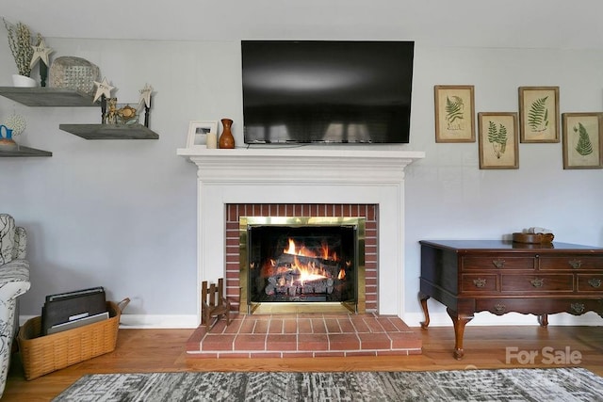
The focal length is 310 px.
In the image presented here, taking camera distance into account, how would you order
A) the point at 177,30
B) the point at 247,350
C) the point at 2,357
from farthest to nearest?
the point at 177,30 → the point at 247,350 → the point at 2,357

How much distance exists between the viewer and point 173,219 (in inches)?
92.8

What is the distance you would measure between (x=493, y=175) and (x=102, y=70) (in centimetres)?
312

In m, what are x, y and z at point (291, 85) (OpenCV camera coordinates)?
(-0.07, -0.86, 2.27)

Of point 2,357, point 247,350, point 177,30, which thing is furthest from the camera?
point 177,30

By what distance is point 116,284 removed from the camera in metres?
2.34

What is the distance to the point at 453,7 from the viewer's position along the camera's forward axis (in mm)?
2000

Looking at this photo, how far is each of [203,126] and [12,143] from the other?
124 centimetres

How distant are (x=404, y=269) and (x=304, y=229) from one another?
835mm

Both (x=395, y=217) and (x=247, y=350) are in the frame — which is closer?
(x=247, y=350)

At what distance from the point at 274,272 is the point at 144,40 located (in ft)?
6.71

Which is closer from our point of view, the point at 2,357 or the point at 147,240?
the point at 2,357

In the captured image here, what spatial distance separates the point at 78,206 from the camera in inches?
91.6

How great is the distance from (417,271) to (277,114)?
64.1 inches

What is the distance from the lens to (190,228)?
2359mm

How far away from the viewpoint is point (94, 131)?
7.02ft

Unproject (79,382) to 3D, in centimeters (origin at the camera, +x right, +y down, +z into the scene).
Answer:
(-117, 96, 162)

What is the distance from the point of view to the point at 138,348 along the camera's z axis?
2010 millimetres

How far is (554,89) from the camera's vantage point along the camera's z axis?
2.42 meters

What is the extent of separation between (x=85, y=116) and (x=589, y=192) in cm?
397

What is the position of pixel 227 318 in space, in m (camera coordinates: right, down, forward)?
(-0.51, 0.82, 2.13)

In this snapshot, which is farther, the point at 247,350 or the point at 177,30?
the point at 177,30

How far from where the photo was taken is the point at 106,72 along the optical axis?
2326mm
